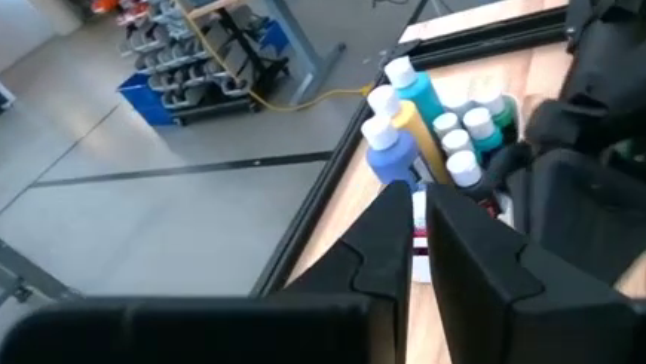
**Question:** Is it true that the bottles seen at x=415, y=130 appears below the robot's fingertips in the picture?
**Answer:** no

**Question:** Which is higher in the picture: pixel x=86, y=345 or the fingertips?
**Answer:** the fingertips

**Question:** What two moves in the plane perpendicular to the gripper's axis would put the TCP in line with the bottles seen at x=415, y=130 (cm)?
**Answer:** right: 2.8 centimeters, then down: 11.4 centimeters

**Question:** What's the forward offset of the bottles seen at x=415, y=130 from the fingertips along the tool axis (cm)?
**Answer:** 35.2 centimeters

